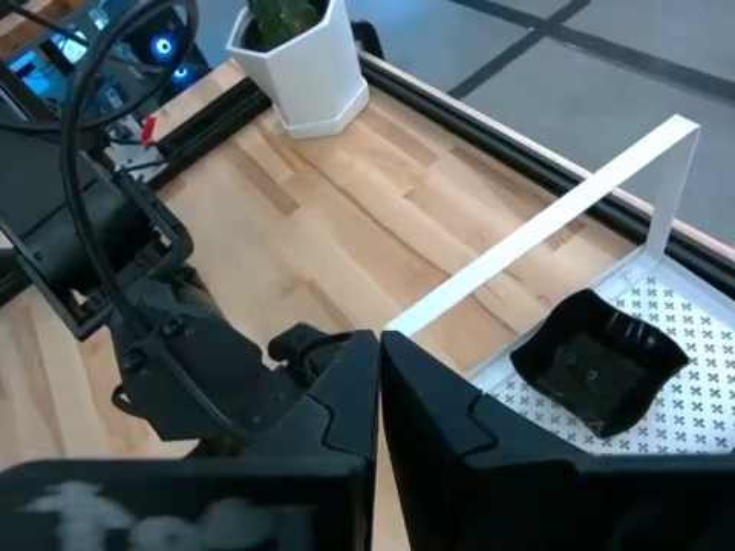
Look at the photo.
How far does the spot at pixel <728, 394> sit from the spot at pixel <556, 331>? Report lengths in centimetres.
~11.7 centimeters
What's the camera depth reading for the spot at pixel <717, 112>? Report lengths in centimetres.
~152.7 centimeters
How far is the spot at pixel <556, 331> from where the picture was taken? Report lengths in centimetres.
~39.1 centimeters
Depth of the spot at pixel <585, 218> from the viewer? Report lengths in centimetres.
~46.7 centimeters
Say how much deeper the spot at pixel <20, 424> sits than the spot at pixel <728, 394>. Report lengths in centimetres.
~16.8 centimeters
